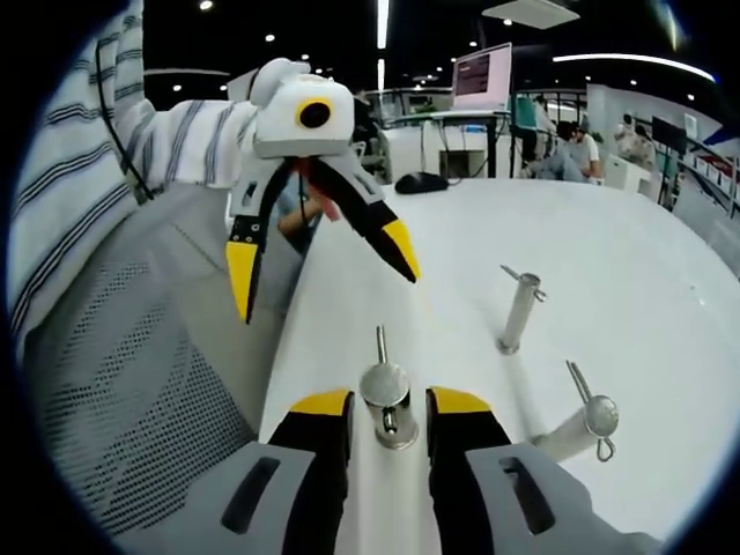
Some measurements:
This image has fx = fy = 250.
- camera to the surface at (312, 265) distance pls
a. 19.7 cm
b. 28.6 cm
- b
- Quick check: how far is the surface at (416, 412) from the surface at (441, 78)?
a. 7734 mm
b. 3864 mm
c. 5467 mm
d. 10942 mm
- c
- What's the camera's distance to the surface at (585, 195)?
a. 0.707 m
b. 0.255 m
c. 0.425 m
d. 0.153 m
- c
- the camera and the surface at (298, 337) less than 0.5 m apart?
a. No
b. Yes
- b
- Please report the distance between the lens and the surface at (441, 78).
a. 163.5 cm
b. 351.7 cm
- b
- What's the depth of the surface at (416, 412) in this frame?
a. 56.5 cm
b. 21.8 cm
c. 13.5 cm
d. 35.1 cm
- c
